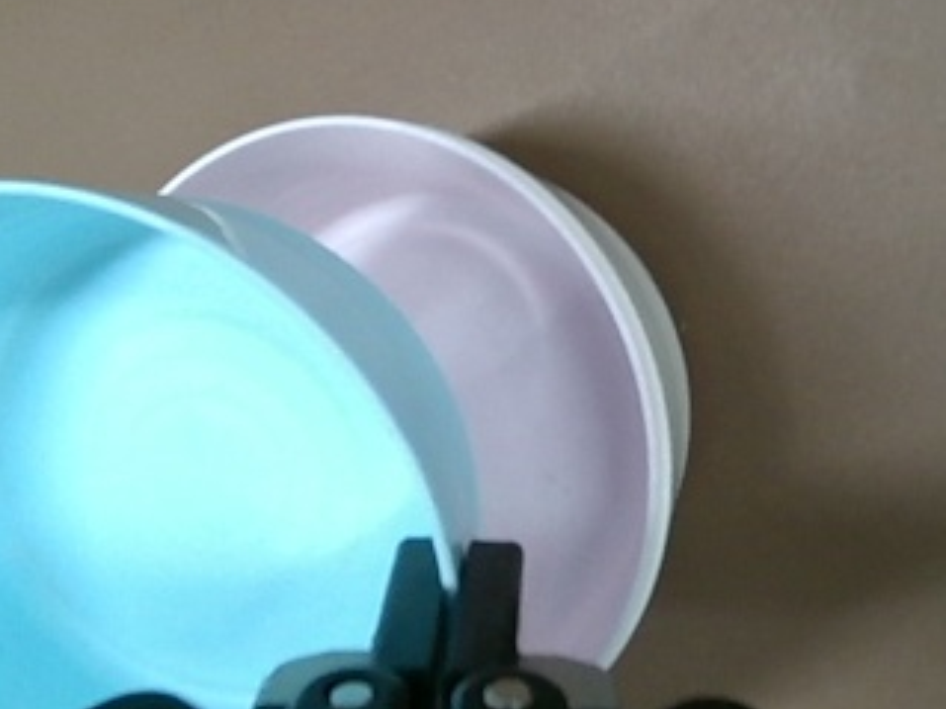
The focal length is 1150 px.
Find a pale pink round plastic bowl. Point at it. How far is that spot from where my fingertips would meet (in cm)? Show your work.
Where the fingertips would meet: at (465, 612), depth ~ 16.4 cm
Pale pink round plastic bowl: at (544, 321), depth ~ 24.3 cm
Ahead = object depth - fingertip depth = 24.3 - 16.4 = 7.9 cm
Right of the fingertips ~ 1.1 cm
Down from the fingertips ~ -3.3 cm
Straight-line distance = sqrt(ahead**2 + right**2 + down**2) = sqrt(7.9**2 + 1.1**2 + (-3.3)**2) = 8.6 cm
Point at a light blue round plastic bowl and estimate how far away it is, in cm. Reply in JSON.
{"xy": [48, 449], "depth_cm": 19.3}
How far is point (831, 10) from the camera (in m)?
0.222
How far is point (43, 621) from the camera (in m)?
0.193
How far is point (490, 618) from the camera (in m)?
0.136
